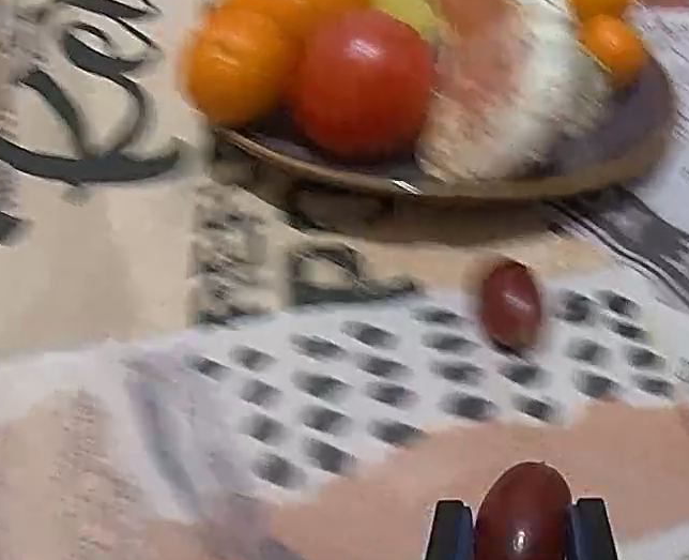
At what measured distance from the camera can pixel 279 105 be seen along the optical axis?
0.697 feet

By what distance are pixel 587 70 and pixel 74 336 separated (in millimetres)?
194

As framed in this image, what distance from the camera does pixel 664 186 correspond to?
0.723 ft

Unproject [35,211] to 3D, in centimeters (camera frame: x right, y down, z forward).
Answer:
(-11.7, -2.7, 22.8)

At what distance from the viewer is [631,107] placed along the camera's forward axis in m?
0.239

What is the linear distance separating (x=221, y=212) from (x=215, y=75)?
47 mm

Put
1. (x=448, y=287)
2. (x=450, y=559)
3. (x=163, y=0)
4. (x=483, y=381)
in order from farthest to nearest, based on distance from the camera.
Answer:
(x=163, y=0), (x=448, y=287), (x=483, y=381), (x=450, y=559)

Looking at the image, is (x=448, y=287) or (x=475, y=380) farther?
(x=448, y=287)

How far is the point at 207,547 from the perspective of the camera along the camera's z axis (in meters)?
0.147

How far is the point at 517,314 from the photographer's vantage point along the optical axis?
172 mm

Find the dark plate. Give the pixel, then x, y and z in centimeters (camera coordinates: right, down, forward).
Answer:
[630,134], at (10.2, -5.6, 22.3)

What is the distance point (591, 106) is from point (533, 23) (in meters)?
0.049

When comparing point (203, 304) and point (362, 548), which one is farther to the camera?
point (203, 304)

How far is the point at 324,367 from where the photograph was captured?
180 mm

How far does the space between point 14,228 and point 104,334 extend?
2.67 inches

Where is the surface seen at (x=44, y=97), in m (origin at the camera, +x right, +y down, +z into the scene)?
(-0.139, -0.082, 0.268)

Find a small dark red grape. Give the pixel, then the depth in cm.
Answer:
[520,548], 10.8 cm

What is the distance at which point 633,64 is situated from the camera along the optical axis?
241 millimetres

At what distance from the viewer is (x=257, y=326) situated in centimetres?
19.1
